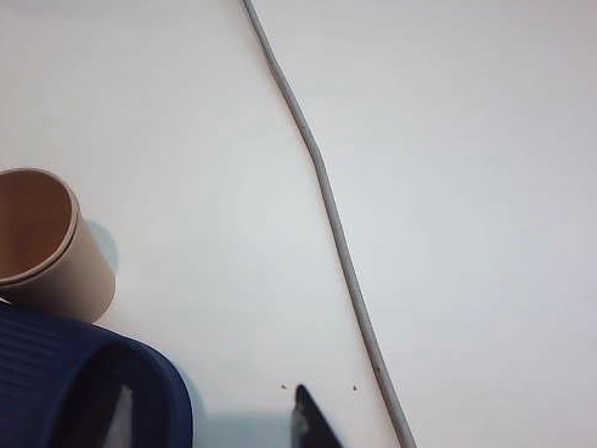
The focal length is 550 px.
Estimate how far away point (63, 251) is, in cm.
29.6
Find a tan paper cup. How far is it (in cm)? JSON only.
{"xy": [27, 240], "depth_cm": 35.8}
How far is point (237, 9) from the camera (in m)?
0.539
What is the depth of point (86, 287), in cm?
33.7
